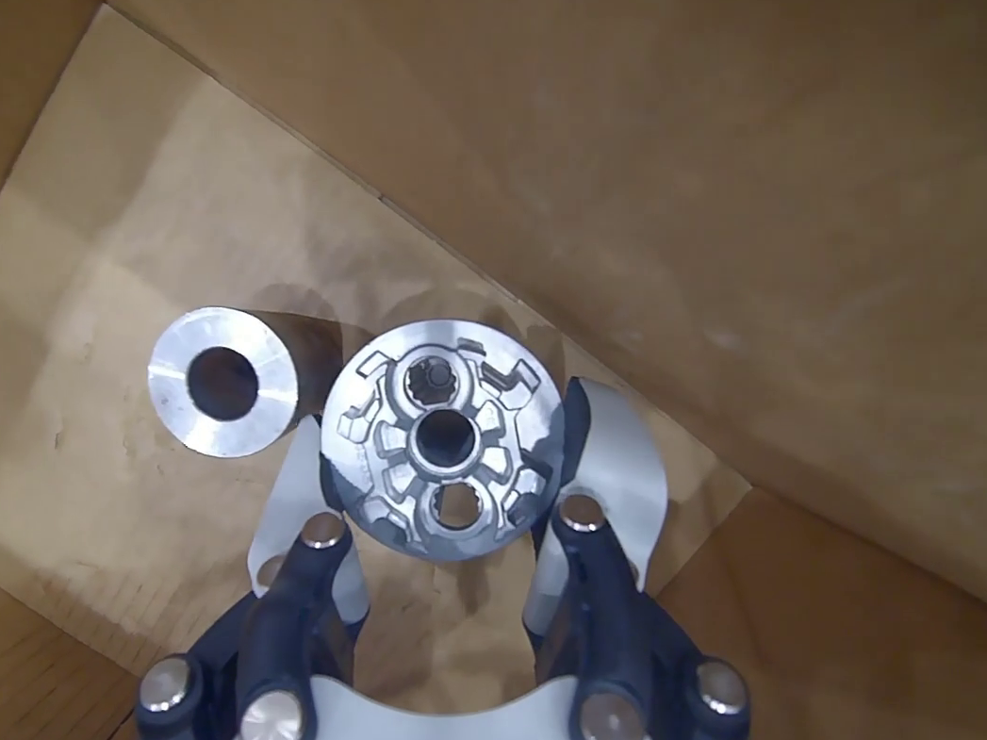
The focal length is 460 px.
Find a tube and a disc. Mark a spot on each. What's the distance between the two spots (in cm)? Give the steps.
Tube: pixel (223, 382), depth ≈ 12.3 cm
Disc: pixel (442, 427), depth ≈ 10.3 cm
Offset in the image plane ≈ 6.1 cm
Depth offset = 12.3 - 10.3 = 2.0 cm
Total distance = √(offset in the image plane² + depth offset²) = √(6.1² + 2.0²) = 6.4 cm
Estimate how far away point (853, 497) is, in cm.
9.2
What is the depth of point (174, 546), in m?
0.174
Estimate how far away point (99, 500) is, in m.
0.172
